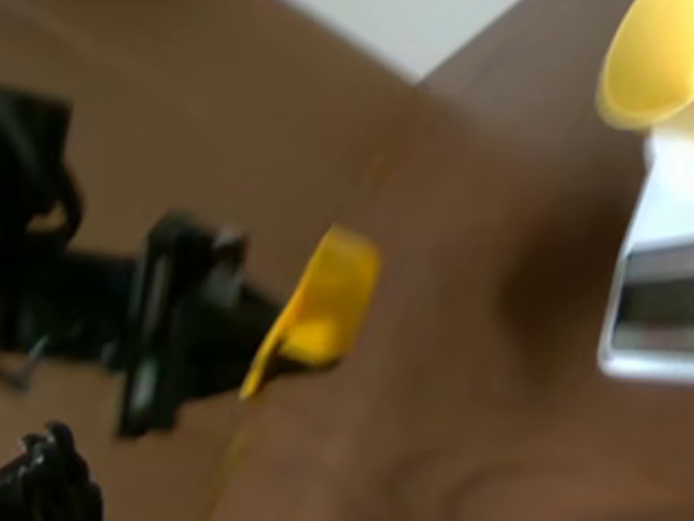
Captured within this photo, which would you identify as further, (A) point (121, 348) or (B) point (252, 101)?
(B) point (252, 101)

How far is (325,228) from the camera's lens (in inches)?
41.70

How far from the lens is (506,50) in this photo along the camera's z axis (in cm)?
77.3

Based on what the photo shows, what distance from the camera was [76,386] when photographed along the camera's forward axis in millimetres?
962

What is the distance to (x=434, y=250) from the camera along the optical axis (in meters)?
0.666

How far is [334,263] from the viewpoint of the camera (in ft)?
1.124

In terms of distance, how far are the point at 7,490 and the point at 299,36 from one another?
41.97 inches

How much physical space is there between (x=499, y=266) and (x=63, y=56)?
2.371 feet

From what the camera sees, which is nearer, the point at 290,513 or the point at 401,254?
the point at 290,513

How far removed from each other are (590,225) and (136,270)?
27.1 centimetres

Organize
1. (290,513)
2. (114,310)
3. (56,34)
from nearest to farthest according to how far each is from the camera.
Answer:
(114,310) < (290,513) < (56,34)

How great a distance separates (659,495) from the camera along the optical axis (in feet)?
0.979

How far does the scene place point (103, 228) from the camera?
97.4 cm

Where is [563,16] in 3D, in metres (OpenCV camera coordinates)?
(0.209, -0.234, 0.662)

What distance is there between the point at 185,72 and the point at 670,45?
0.805 meters

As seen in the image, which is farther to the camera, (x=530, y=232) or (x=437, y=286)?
(x=437, y=286)

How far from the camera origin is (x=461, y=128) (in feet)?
2.546

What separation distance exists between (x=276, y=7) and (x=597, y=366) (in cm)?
86.7

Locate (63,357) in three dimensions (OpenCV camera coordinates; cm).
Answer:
(-12.7, 4.3, 34.4)

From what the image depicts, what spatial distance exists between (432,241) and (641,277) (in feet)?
1.136

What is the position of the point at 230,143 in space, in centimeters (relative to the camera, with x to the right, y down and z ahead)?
(-16.3, -16.7, 103.4)

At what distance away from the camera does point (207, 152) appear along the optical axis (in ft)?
3.356

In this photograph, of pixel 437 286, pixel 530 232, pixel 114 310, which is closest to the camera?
pixel 114 310
